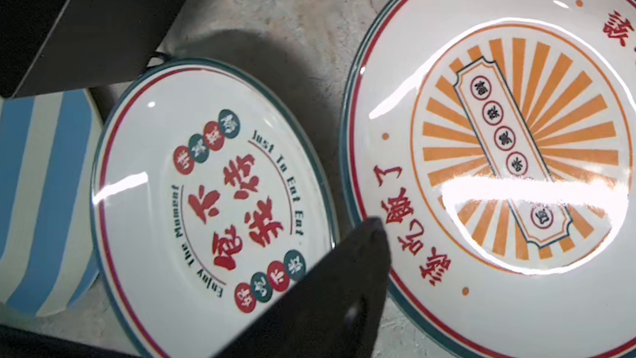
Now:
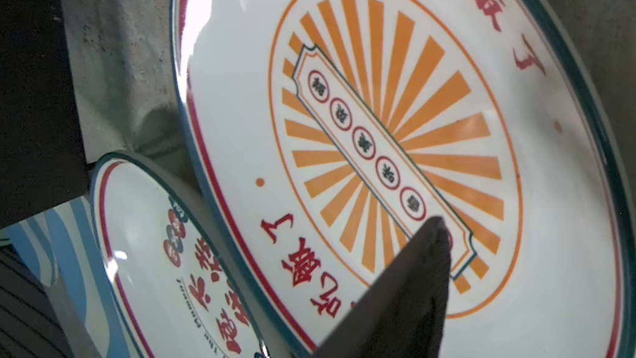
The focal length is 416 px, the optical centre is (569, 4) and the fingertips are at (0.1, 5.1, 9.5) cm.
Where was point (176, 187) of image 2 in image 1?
[289, 115]
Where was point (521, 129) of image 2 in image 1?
out of view
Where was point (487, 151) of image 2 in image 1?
[609, 174]
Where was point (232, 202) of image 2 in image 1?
[357, 145]
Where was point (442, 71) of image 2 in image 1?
[599, 117]
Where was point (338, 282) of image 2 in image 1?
[424, 230]
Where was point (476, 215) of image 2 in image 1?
[582, 211]
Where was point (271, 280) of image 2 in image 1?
[368, 212]
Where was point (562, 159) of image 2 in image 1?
out of view
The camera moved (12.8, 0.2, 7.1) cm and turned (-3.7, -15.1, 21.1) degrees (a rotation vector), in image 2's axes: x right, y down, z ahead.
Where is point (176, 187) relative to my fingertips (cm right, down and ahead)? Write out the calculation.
Match in image 1: (289, 115)
Lens distortion: small
Without the rotation = (289, 115) rotated by (3.7, 15.1, -21.1) degrees = (473, 139)
Parallax in x = 473 − 176 = 297 px
Pixels from centre = 473 − 569 = -96 px
Depth = (focal length × move right − pixels from centre × move ahead) ÷ parallax = (416 × 12.8 − (-96) × 7.1) ÷ 297 = (5324.8 − (-681.6)) ÷ 297 = 6006.4 ÷ 297 = 20.2 cm
Right of the camera ≈ -19.2 cm
Down from the camera ≈ 8.3 cm
Offset = (right, down, depth) − fingertips = (-19.2, 8.3, 20.2) − (0.1, 5.1, 9.5) = (-19.3, 3.2, 10.7) cm
Between the fingers? no
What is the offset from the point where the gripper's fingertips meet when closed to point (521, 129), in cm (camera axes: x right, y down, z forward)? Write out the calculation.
Match in image 1: out of view, so can't triangulate
Depth ≈ 12.1 cm
Right of the camera ≈ -1.4 cm
Down from the camera ≈ 3.4 cm
Offset = (right, down, depth) − fingertips = (-1.4, 3.4, 12.1) − (0.1, 5.1, 9.5) = (-1.5, -1.7, 2.6) cm
Between the fingers? no
